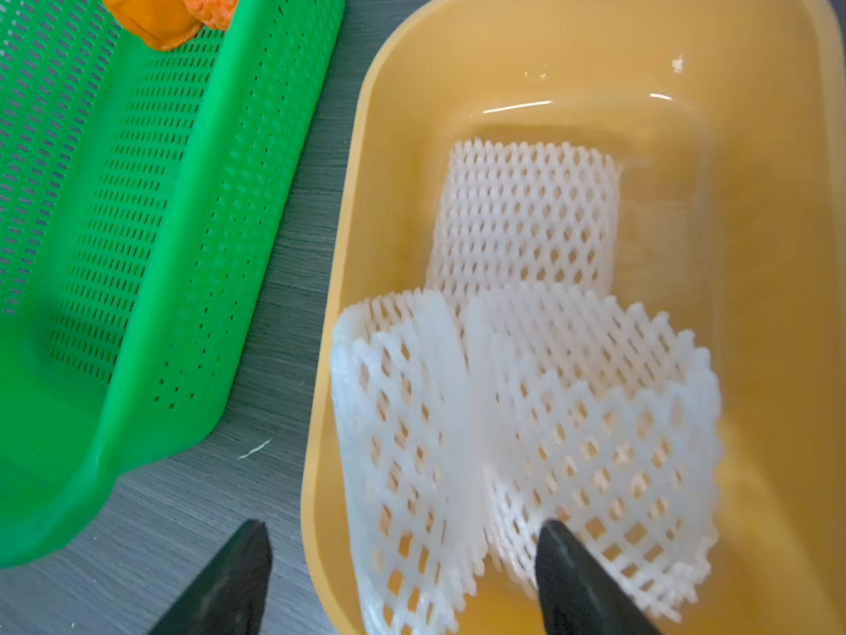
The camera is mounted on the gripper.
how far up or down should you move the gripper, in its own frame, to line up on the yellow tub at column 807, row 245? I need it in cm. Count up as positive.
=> 4.3
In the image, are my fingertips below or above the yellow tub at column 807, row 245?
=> below
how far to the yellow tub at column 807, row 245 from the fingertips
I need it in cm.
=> 14.5
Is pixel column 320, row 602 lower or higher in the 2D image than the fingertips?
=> lower
